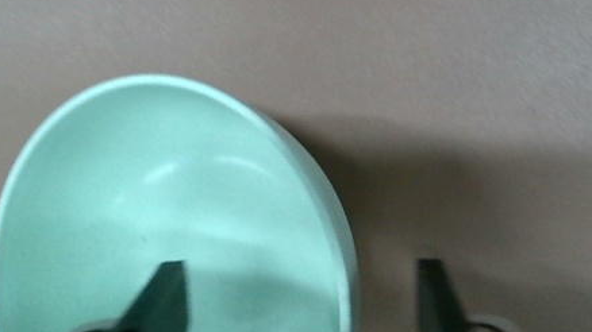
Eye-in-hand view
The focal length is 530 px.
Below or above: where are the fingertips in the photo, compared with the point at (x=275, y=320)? above
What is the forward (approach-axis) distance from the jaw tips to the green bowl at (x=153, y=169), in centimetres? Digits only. 4.8
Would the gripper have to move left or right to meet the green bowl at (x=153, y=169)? left
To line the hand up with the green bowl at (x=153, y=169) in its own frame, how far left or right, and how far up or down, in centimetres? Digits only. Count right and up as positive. [-6.1, 2.3]
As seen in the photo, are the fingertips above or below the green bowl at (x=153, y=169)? below
